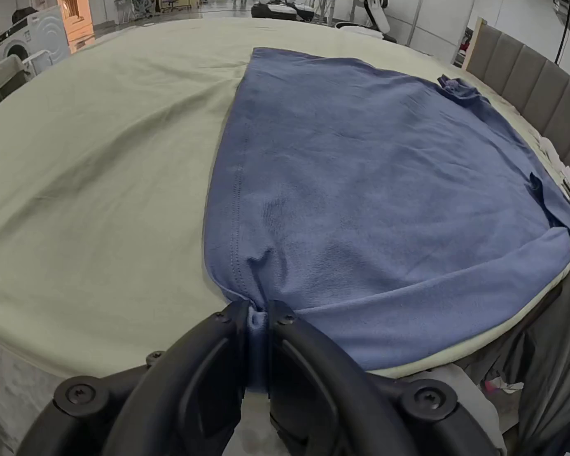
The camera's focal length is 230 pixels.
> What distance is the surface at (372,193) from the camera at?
0.181 m
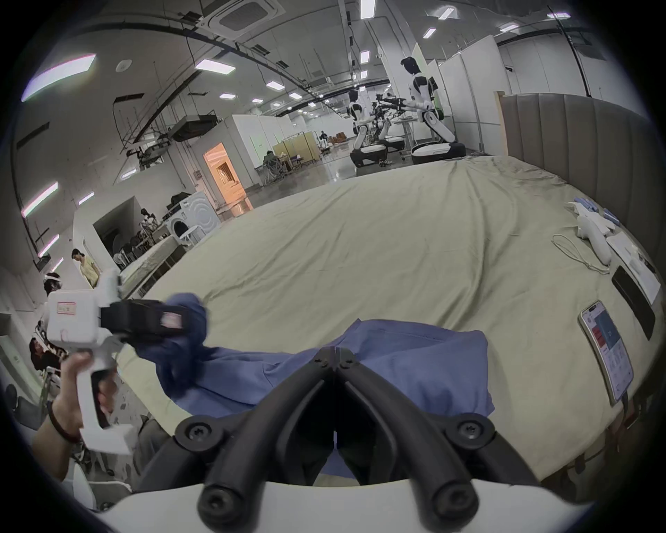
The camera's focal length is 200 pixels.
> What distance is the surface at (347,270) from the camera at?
0.361 m
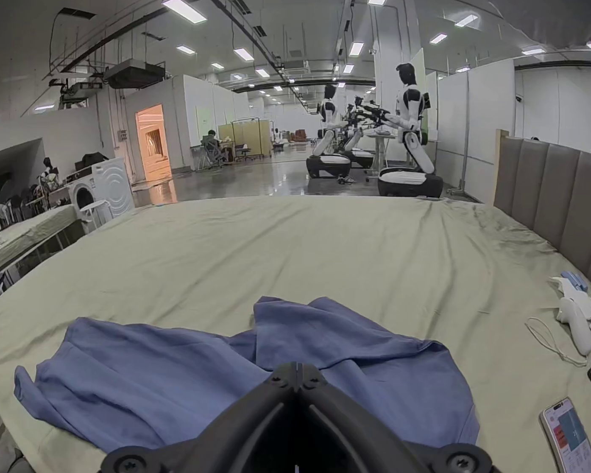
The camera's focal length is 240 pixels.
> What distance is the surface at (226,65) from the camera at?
6.906 m
